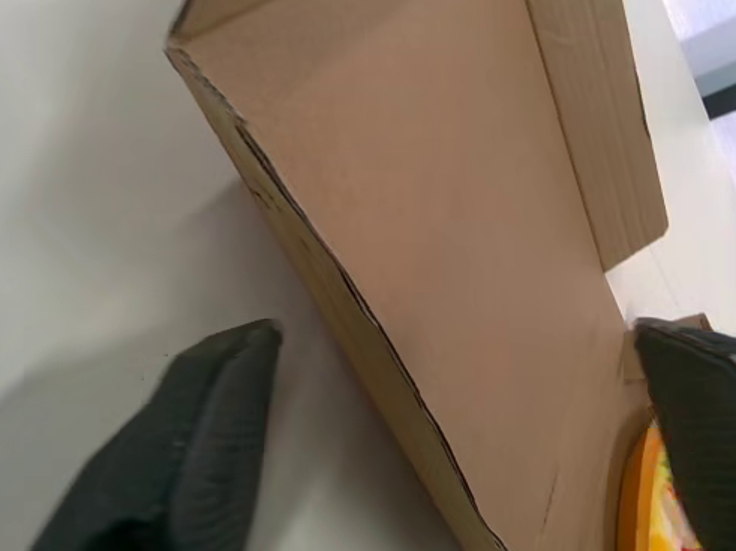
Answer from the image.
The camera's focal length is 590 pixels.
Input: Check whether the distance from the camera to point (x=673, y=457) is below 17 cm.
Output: yes
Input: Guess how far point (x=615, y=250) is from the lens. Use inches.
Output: 11.3
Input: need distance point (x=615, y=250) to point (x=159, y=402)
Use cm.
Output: 26.4
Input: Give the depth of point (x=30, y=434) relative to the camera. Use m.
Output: 0.087
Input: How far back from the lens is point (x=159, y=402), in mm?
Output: 71
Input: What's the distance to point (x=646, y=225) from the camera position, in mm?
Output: 284
